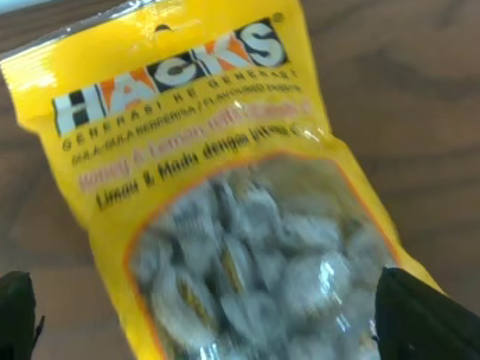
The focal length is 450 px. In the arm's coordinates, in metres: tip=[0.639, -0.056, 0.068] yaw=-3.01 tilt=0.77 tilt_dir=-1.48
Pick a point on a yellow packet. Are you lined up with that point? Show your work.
Yellow packet: pixel (226, 206)
Spot straight below the gripper: (192, 304)
Error right in the picture ≈ 0.010 m
Error up in the picture ≈ 0.030 m
Picture right, in the arm's axes = (cos(yaw), sin(yaw)) = (cos(-3.01), sin(-3.01)) = (-0.991, -0.131)
Picture up, in the arm's axes = (-sin(yaw), cos(yaw)) = (0.131, -0.991)
Move = error right × picture right + error up × picture up = 0.010 × (-0.991, -0.131) + 0.030 × (0.131, -0.991) = (-0.006, -0.031) m
Target = tip + move = (0.639, -0.056) + (-0.006, -0.031) = (0.633, -0.087) m
Distance to move = √((-0.006)² + (-0.031)²) = 0.032 m
Lined up (within 0.02 m)? 0.032 ≥ 0.02, so no
